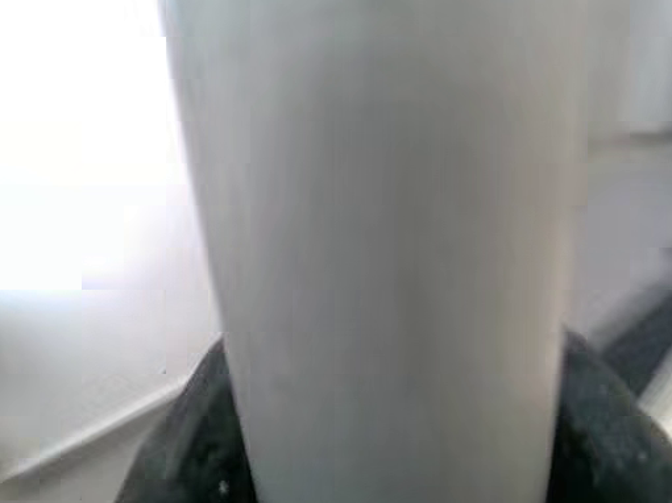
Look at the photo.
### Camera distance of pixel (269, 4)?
~0.051 metres

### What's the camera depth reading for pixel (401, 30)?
~0.049 metres

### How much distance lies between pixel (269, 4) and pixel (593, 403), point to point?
~0.055 metres

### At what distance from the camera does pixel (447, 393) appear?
~0.054 metres

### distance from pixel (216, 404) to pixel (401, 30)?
~0.046 metres

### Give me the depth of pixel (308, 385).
~0.054 metres

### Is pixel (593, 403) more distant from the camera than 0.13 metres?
nope

